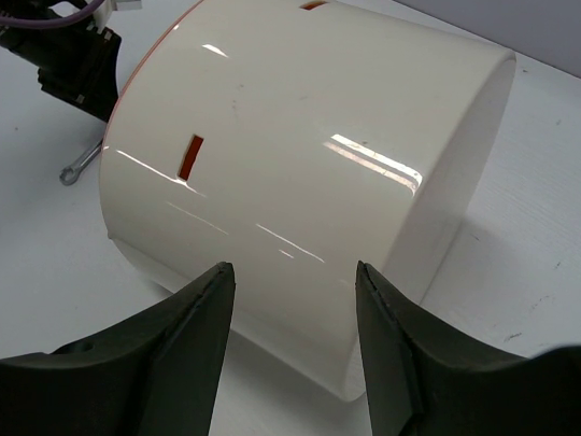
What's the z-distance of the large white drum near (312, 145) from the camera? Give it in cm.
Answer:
18.8
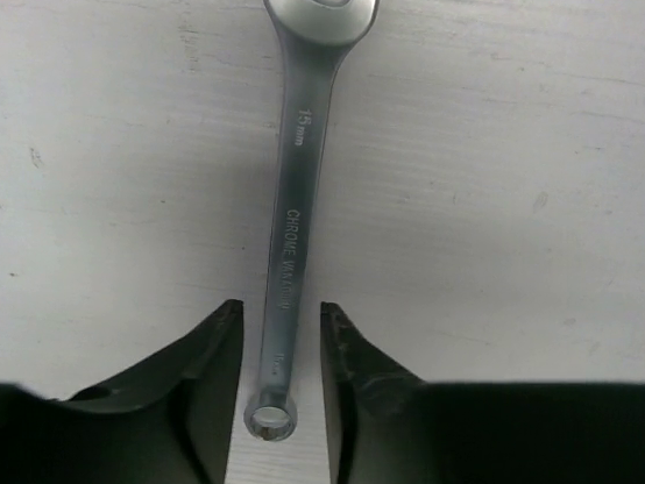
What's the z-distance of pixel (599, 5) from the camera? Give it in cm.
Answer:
12.6
